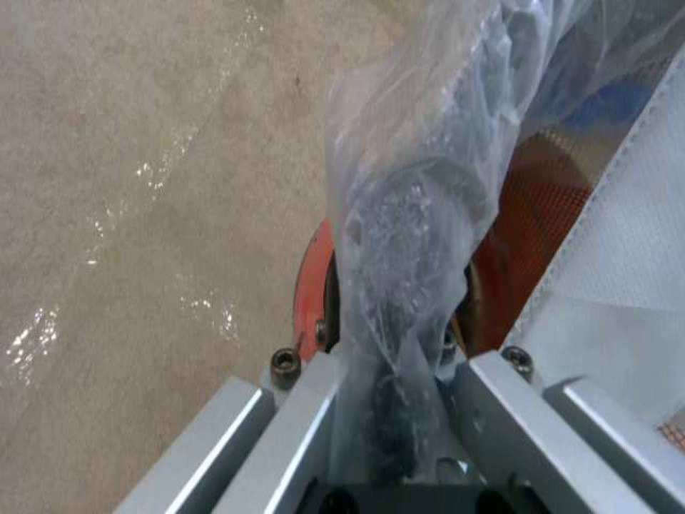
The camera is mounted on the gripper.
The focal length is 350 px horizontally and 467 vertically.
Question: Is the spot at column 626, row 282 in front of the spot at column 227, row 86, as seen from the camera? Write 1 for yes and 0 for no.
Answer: 1

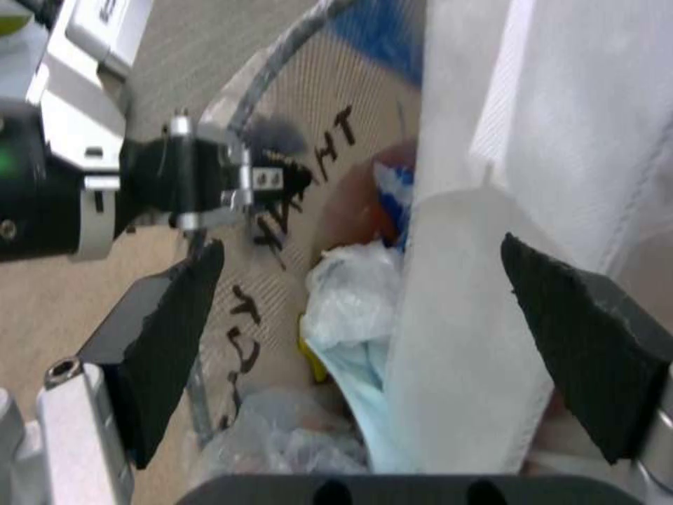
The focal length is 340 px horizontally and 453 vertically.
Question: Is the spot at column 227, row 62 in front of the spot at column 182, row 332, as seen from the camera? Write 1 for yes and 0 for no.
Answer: 0

